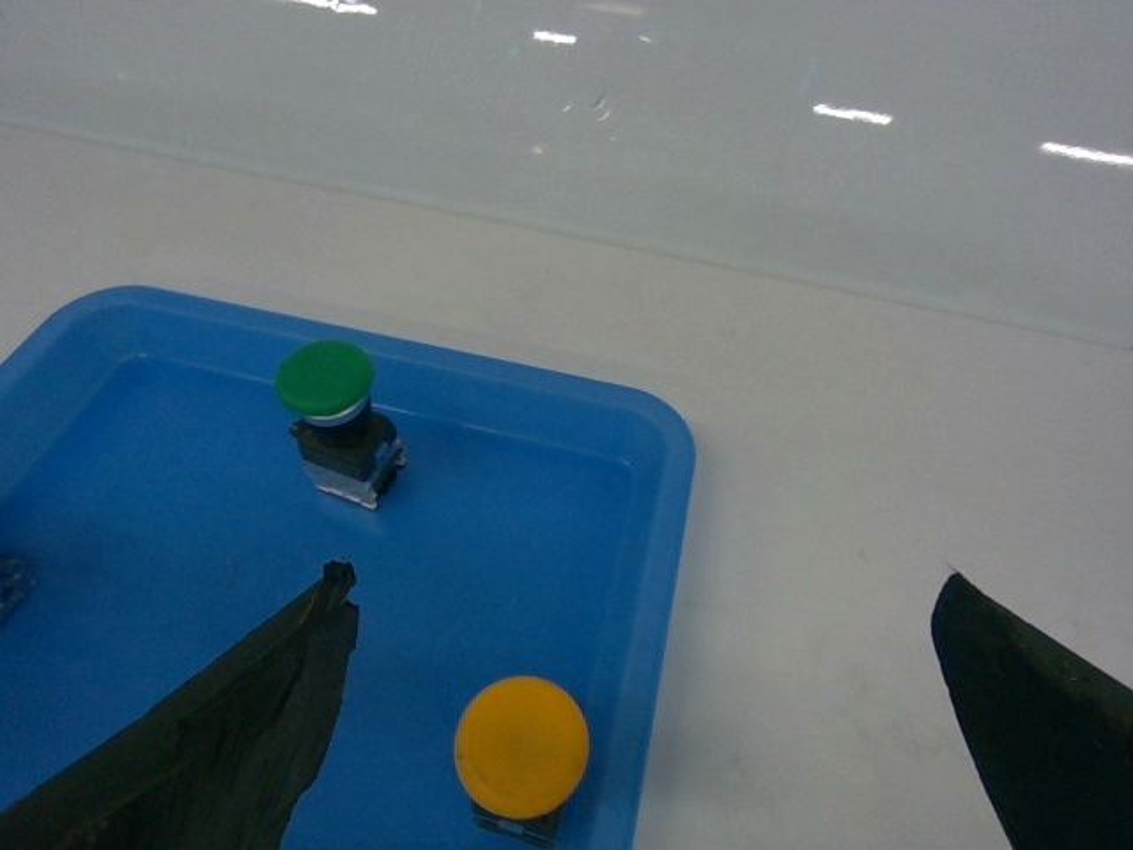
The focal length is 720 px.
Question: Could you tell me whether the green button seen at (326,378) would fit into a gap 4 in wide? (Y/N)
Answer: Y.

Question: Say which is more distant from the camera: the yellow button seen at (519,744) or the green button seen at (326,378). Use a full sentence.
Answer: Between the yellow button seen at (519,744) and the green button seen at (326,378), the more distant from the lens is the green button.

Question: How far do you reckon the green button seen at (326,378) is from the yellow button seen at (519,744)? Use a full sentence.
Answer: The vector from the green button seen at (326,378) to the yellow button seen at (519,744) has a length of 6.1 in.

